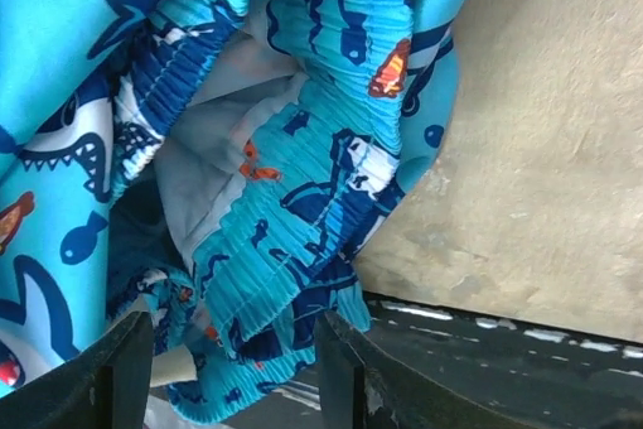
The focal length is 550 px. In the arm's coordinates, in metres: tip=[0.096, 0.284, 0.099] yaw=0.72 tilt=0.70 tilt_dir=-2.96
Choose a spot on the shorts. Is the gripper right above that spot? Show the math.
Shorts: pixel (288, 222)
Where the gripper would land: (312, 257)
Gap right in the image ≈ -0.011 m
Gap up in the image ≈ 0.007 m
Image right, in the arm's axes = (cos(yaw), sin(yaw)) = (cos(0.72), sin(0.72)) = (0.752, 0.659)
Image up, in the arm's axes = (-sin(yaw), cos(yaw)) = (-0.659, 0.752)
Move = gap right × image right + gap up × image up = -0.011 × (0.752, 0.659) + 0.007 × (-0.659, 0.752) = (-0.013, -0.002) m
Goal = tip + move = (0.096, 0.284) + (-0.013, -0.002) = (0.083, 0.282) m
Distance to move = √((-0.013)² + (-0.002)²) = 0.013 m
Lined up (within 0.02 m)? 0.013 < 0.02, so yes
